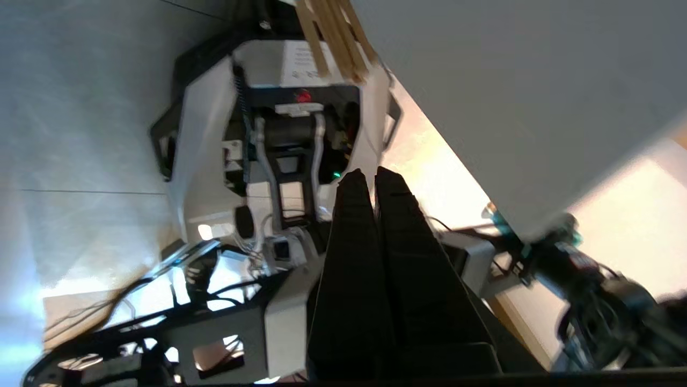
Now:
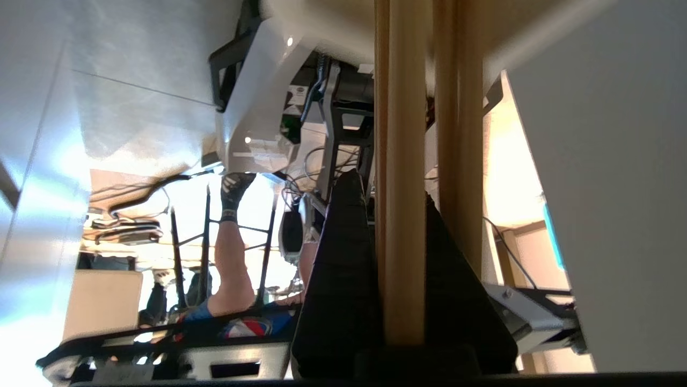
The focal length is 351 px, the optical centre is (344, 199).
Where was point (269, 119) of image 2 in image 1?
[213, 179]
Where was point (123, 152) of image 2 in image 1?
[77, 269]
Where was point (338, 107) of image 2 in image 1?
[272, 153]
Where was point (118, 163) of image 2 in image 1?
[72, 283]
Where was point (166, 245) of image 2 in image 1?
hidden
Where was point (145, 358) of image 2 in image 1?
[130, 350]
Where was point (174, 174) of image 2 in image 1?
[135, 281]
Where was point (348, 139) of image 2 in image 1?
[287, 177]
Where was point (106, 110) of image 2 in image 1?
[56, 225]
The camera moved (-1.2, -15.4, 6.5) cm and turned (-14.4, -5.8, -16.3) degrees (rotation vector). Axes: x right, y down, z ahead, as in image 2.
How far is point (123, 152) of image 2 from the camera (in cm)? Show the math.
Same point in image 1: (77, 269)
Lens distortion: small
Corrected for the turn = (77, 269) rotated by (14.4, 5.8, 16.3) degrees = (131, 111)
Shift in y = 111 - 152 = -41 px
Pixels from centre = 111 - 199 = -88 px
Depth = (focal length · move down - pixels from centre · move ahead) / shift = (351 · (-15.4) - (-88) · 6.5) / (-41) = (-5405.4 - (-572)) / (-41) = -4833.4 / (-41) = 117.9 cm
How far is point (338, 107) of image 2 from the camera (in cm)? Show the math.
Same point in image 1: (272, 153)
Lens distortion: small
Corrected for the turn = (272, 153) rotated by (14.4, 5.8, 16.3) degrees = (334, 46)
Shift in y = 46 - 107 = -61 px
Pixels from centre = 46 - 199 = -153 px
Depth = (focal length · move down - pixels from centre · move ahead) / shift = (351 · (-15.4) - (-153) · 6.5) / (-61) = (-5405.4 - (-994.5)) / (-61) = -4410.9 / (-61) = 72.3 cm
